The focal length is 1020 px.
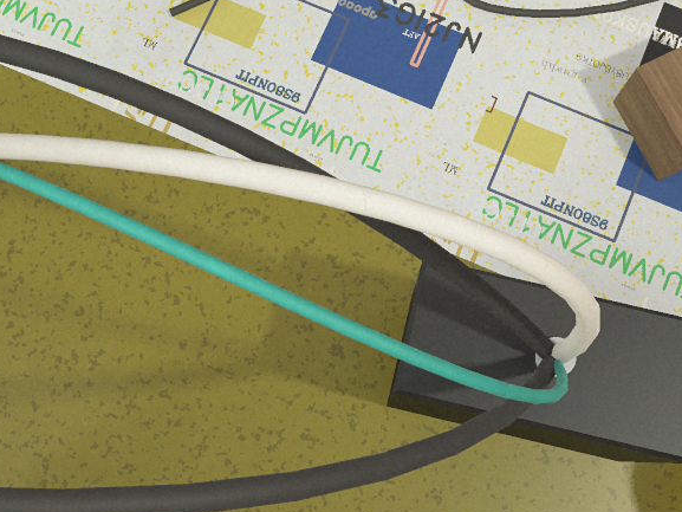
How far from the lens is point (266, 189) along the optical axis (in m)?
0.30

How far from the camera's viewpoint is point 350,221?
1.838ft

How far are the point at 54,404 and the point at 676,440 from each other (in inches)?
12.43

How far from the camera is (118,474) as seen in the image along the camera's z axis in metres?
0.54

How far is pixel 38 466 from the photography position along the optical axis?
0.54m

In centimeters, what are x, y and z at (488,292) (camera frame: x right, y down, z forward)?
(5.4, 1.3, 37.1)

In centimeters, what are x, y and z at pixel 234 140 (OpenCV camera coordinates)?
(-3.3, -3.6, 31.4)

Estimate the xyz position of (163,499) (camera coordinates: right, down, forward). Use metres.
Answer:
(-0.042, 0.057, 0.244)

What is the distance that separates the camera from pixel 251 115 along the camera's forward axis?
0.57 metres

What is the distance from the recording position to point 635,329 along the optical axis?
422 mm

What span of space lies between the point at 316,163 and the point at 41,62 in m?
0.27

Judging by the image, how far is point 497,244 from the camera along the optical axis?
0.30 meters

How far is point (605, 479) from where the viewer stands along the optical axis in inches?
20.91

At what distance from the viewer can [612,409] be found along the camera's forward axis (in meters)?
0.42
